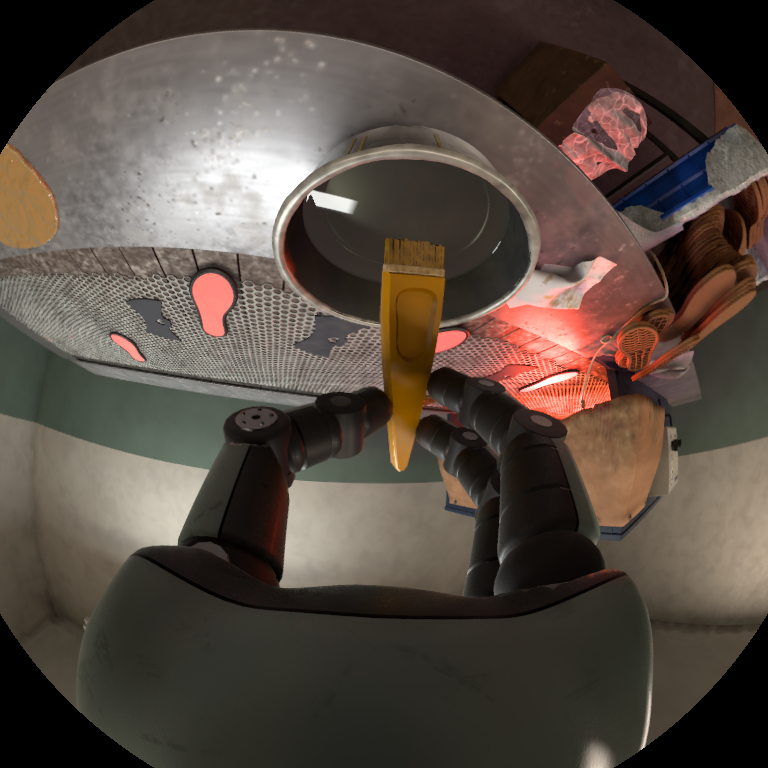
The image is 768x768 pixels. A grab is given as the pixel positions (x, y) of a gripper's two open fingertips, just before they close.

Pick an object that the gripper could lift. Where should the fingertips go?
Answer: [[189, 299], [235, 312]]

